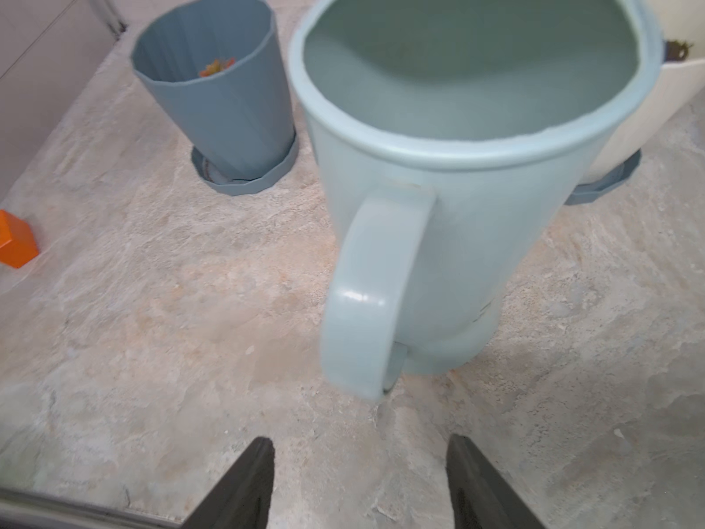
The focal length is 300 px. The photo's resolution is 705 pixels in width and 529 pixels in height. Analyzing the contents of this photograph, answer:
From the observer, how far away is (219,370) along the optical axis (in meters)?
0.280

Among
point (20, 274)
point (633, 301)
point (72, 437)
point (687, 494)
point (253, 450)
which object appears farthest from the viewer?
point (20, 274)

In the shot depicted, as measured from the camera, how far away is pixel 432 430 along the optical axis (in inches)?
9.07

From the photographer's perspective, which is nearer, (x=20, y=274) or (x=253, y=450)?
(x=253, y=450)

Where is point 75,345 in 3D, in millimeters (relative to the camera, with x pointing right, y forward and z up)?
(-292, 316, -80)

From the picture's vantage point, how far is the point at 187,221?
369 mm

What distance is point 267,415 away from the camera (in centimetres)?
25.4

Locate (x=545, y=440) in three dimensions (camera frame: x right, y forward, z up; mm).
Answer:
(147, 216, -125)

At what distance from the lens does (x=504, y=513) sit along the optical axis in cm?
5.9

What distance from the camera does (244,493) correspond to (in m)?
0.068

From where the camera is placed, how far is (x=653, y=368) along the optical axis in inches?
8.87

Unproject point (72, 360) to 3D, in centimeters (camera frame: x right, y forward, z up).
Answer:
(-28.8, 30.8, -9.3)

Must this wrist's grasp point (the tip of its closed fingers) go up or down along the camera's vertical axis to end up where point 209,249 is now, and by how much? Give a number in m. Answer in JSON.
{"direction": "up", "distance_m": 0.071}

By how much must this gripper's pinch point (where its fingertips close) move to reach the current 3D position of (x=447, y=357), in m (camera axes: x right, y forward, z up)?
(0.072, 0.136, -0.014)

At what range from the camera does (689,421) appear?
0.682 feet

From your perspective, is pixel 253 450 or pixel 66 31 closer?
pixel 253 450

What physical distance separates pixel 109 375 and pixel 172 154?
0.280m

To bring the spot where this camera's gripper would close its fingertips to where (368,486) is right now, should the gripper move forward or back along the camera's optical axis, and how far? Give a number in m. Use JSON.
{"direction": "forward", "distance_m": 0.128}

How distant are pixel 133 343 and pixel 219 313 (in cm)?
9.3

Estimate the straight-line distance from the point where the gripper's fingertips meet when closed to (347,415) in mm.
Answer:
166

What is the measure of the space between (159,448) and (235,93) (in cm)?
30.2

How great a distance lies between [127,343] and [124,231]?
0.471ft

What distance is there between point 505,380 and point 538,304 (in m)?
0.072

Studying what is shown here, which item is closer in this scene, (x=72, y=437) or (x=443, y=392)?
(x=443, y=392)

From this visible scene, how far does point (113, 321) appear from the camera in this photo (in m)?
0.322

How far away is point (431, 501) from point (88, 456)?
0.300 metres

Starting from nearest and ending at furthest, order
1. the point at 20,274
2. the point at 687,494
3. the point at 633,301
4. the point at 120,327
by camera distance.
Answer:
the point at 687,494 < the point at 633,301 < the point at 120,327 < the point at 20,274
